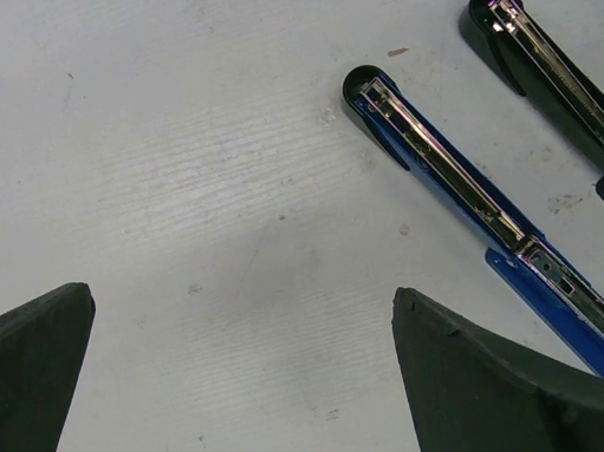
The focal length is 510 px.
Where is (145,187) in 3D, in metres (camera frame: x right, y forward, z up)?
(-0.099, 0.316, 0.025)

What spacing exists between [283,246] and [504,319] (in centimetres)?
14.9

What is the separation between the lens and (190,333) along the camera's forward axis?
0.322 metres

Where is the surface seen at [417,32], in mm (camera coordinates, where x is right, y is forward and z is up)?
(70, 323, 119)

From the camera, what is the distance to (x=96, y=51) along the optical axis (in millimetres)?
310

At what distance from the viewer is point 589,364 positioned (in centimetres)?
33.7

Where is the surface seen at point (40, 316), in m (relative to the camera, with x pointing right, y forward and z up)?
(-0.058, 0.109, -0.020)

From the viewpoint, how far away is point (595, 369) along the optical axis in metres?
0.336

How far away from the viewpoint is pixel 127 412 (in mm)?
321

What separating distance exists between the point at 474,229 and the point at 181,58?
21.2 cm

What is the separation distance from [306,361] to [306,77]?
0.179 meters

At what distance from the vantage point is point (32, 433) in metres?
0.105

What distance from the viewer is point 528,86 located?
31.6 centimetres

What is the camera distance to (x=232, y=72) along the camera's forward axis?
316 millimetres

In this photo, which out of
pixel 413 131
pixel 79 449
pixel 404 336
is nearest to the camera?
pixel 404 336

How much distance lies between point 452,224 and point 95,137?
0.758 feet

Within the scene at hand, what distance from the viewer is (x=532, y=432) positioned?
2.97 inches

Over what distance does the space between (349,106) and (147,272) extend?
160 millimetres

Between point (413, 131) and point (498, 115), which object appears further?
point (498, 115)

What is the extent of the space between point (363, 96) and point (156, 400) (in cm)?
22.8

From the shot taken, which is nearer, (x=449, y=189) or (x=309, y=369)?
(x=449, y=189)

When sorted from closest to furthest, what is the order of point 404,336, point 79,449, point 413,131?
point 404,336 → point 413,131 → point 79,449

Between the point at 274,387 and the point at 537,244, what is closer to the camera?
the point at 537,244
